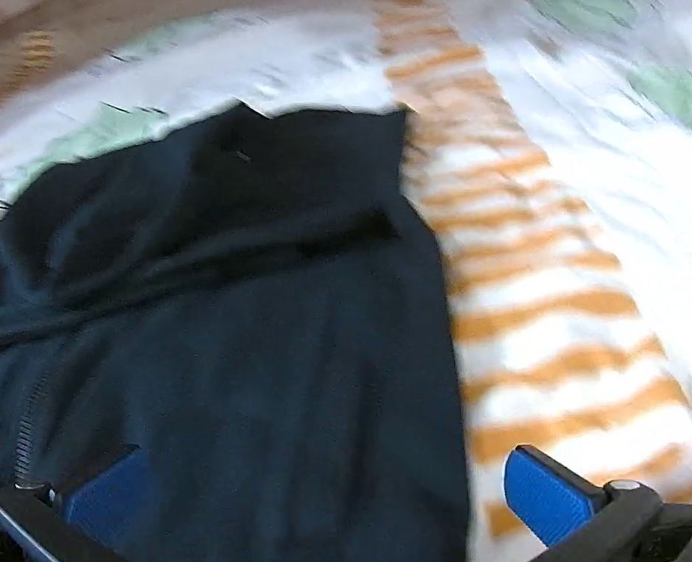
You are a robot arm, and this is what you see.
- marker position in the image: No marker visible
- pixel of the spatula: Not in frame
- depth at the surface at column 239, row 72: 67 cm
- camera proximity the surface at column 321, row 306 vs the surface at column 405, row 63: The surface at column 321, row 306
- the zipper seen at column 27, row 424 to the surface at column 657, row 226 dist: 37 cm
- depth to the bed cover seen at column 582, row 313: 24 cm
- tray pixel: Tray not found
